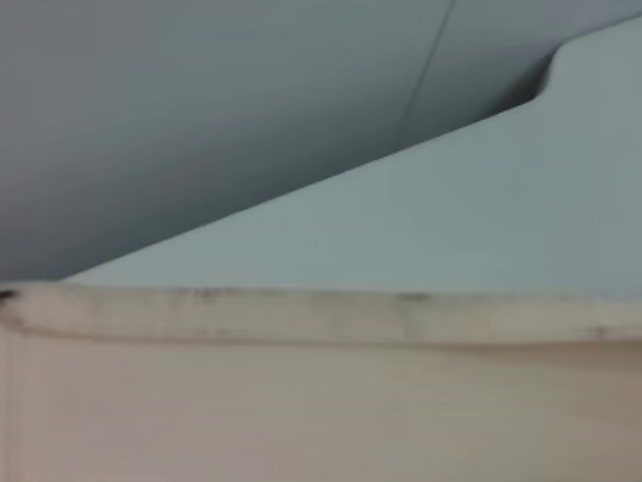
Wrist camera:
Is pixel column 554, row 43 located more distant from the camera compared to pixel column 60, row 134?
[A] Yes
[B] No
A

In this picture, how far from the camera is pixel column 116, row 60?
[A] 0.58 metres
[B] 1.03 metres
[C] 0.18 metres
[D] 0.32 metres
D

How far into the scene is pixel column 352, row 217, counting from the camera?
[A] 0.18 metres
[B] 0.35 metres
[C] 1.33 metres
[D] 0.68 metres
B

